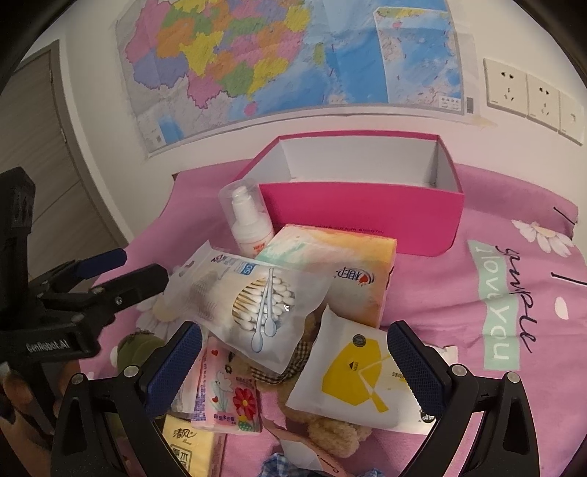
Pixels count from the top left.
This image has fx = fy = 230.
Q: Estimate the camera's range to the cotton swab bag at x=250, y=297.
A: It's roughly 17.1cm from the lens.
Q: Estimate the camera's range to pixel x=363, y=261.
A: It's roughly 18.4cm from the lens.
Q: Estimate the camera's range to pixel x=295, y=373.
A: It's roughly 14.8cm from the lens.
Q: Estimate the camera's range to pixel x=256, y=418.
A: It's roughly 14.4cm from the lens.
